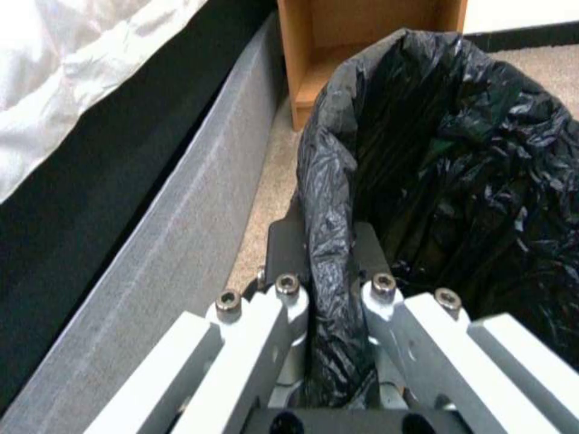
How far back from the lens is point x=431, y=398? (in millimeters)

75 millimetres

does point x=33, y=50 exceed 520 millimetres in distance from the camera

no

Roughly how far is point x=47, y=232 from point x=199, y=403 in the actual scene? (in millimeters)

312 millimetres

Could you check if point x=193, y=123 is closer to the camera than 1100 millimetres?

yes

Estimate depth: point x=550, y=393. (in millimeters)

62 millimetres

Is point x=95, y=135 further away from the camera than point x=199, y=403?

yes

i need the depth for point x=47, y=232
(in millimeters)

285 millimetres

